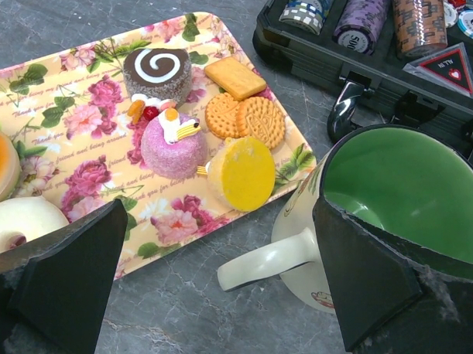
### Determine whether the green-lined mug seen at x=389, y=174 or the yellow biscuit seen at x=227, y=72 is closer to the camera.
green-lined mug

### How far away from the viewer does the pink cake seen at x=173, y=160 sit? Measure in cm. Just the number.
26.1

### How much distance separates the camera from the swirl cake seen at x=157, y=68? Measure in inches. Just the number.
11.1

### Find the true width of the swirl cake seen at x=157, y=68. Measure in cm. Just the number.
5.6

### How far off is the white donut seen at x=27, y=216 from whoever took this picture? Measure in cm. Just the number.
22.4

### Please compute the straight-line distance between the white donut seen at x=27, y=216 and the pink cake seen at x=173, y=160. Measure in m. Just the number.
0.107

